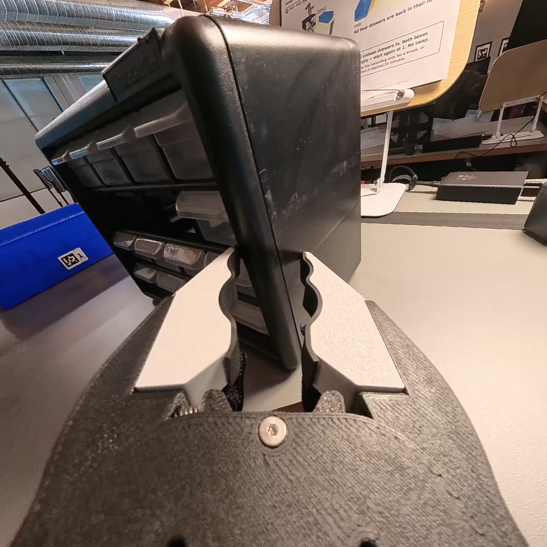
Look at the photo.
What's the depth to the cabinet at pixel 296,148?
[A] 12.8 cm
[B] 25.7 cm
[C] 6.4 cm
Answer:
A
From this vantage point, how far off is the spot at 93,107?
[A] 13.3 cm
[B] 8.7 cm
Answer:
A
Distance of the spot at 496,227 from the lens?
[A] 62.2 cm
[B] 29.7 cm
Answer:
B
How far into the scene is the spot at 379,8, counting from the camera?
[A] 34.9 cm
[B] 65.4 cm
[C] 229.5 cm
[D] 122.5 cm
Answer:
A
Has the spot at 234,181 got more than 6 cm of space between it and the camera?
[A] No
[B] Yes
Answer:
B
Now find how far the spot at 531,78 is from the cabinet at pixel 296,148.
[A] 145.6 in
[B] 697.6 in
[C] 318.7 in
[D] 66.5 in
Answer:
D
